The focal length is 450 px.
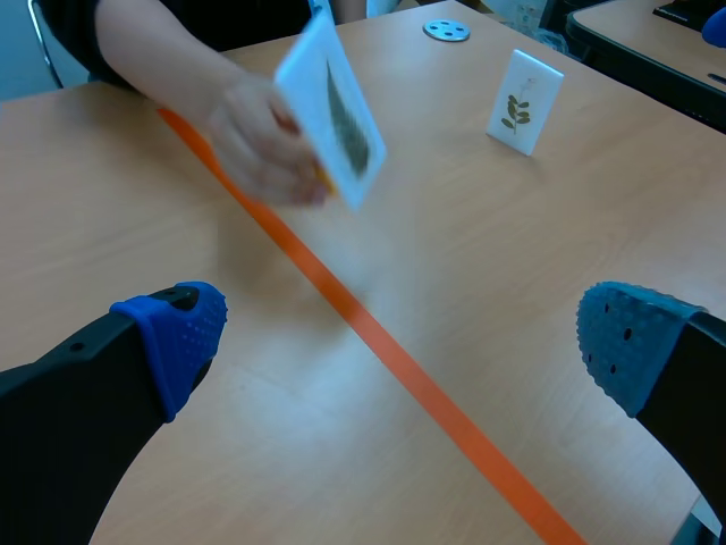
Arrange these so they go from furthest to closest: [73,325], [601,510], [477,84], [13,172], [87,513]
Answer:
[477,84]
[13,172]
[73,325]
[601,510]
[87,513]

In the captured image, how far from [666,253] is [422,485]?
13.30 inches

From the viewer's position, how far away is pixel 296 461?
27.8cm

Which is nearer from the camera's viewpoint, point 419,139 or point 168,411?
point 168,411

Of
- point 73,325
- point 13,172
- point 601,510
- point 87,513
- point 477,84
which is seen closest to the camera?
point 87,513

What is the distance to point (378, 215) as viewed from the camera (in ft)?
1.390

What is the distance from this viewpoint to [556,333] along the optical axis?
14.12 inches

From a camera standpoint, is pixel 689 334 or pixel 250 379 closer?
pixel 689 334

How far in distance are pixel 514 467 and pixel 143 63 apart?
17.89 inches

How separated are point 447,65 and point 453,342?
1.511ft

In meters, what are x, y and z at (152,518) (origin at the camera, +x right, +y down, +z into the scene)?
(-0.122, 0.134, 0.251)

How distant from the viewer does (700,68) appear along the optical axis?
69.6 cm

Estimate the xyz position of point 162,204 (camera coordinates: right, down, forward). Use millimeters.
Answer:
(-186, -70, 405)

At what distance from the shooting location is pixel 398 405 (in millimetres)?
307

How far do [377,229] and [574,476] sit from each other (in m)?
0.248

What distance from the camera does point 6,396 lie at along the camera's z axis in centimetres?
5.8

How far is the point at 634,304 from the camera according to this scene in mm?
90

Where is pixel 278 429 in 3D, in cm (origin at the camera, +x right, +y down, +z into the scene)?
(-5.7, 9.6, 28.9)

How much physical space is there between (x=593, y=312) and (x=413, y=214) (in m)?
0.336

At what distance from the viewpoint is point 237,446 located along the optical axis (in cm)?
28.0

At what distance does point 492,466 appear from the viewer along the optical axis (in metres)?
0.287

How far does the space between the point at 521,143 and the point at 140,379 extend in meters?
0.514

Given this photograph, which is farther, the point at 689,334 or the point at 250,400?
the point at 250,400
